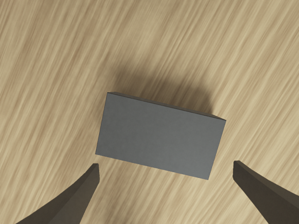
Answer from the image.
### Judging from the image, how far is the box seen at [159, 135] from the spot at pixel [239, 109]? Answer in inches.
4.6 in

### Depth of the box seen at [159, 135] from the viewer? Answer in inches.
7.1 in

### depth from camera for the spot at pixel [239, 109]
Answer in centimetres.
21.4 cm

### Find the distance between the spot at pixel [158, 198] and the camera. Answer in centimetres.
23.4 cm

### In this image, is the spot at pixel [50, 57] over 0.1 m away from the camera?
yes

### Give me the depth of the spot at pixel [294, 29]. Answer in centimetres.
20.0 cm

